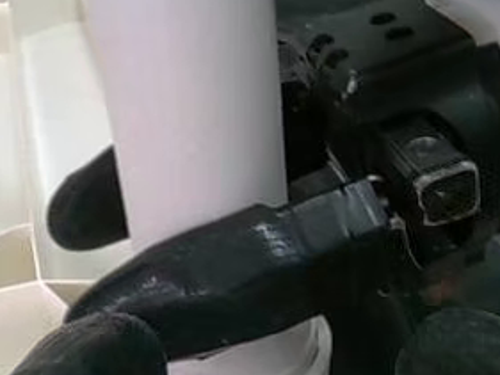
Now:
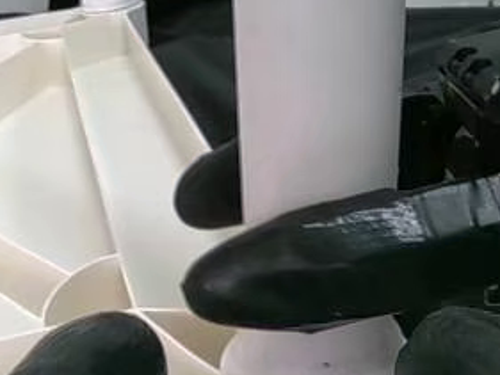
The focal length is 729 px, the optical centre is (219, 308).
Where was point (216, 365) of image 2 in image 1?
hidden
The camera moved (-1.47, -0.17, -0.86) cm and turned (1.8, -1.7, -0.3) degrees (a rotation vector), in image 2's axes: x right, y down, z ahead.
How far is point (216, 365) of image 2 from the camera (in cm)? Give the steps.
Match in image 1: hidden, so can't triangulate
Depth ~ 19.6 cm
